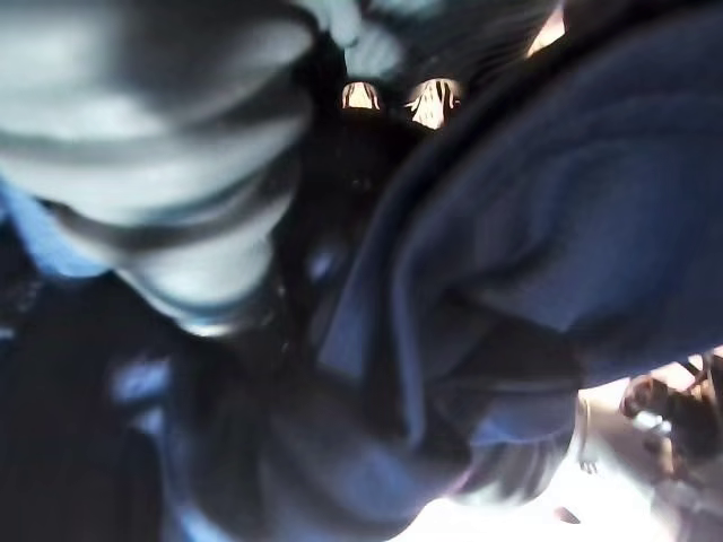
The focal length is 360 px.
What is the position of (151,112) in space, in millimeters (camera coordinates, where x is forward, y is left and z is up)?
(74, 40, 36)

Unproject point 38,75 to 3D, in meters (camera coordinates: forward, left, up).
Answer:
(0.066, 0.057, 0.040)

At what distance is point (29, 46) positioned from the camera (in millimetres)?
61

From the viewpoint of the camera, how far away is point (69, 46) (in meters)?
0.063

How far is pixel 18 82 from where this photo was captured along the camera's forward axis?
0.218ft

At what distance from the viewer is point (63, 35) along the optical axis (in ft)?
0.201

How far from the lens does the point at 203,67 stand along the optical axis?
7.3 cm

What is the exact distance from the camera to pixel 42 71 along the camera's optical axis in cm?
6.5

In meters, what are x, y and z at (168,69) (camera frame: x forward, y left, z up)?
(0.071, 0.035, 0.043)

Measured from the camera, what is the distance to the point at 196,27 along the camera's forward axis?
0.068 metres

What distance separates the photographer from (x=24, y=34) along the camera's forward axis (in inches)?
2.35

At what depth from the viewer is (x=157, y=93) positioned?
0.072 metres
